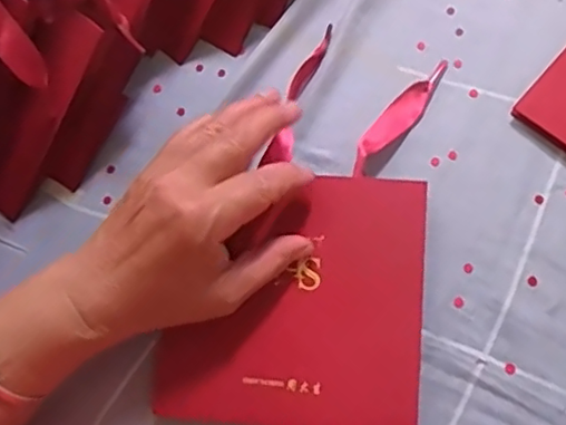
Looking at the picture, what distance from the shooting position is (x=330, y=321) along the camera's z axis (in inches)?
14.22

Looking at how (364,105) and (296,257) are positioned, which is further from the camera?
(364,105)

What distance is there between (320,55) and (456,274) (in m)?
0.162

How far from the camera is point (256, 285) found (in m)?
0.342

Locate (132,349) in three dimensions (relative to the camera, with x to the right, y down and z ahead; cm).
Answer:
(-8.6, 7.7, 38.1)

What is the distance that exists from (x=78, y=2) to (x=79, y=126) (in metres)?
0.074

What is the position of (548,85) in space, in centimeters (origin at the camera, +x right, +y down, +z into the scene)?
(16.2, -7.7, 39.1)

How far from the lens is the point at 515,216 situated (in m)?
0.378

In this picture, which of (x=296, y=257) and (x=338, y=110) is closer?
(x=296, y=257)

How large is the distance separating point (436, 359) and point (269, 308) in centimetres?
9.5

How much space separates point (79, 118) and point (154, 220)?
120 mm

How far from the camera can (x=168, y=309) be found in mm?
334

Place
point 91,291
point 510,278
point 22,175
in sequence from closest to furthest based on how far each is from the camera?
point 91,291 < point 510,278 < point 22,175

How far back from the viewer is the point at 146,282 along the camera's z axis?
0.328 m

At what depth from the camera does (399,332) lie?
1.167 feet

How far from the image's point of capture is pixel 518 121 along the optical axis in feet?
1.297

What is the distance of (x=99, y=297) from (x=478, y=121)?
0.243 metres

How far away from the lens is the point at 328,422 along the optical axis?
347mm

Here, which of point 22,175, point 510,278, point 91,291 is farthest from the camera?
point 22,175

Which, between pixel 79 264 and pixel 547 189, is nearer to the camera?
pixel 79 264

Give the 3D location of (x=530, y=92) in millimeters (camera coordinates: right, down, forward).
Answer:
(151, -73, 393)

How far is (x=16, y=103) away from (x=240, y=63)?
0.141m

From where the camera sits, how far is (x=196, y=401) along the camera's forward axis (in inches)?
14.27
